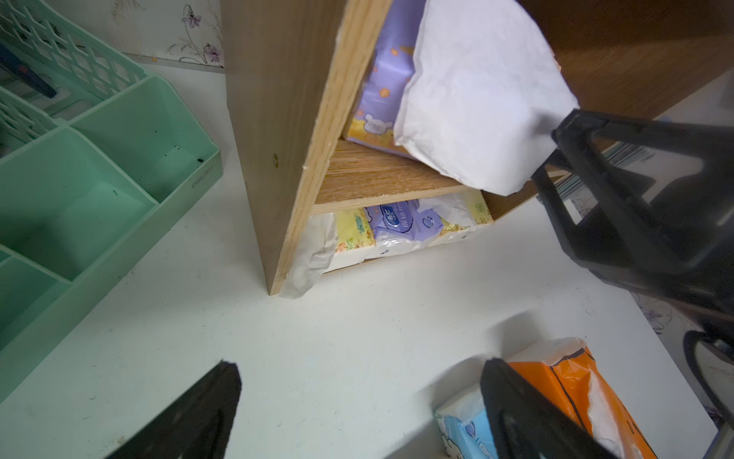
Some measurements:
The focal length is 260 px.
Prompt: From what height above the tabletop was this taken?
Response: 29.4 cm

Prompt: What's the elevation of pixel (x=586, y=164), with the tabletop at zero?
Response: 24.1 cm

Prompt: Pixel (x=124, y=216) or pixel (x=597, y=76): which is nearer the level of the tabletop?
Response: pixel (x=124, y=216)

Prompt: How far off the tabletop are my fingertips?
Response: 19.3 cm

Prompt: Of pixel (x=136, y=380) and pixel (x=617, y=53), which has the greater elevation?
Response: pixel (x=617, y=53)

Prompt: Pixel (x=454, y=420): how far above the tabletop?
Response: 3.4 cm

